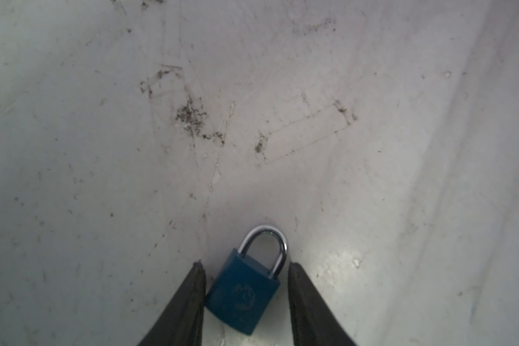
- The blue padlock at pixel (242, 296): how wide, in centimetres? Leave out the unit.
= 2.5
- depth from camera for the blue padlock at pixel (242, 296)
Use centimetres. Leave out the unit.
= 8.9
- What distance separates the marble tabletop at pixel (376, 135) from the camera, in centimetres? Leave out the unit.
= 10.2
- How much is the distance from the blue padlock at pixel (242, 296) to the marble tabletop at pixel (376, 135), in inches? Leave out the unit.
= 3.7
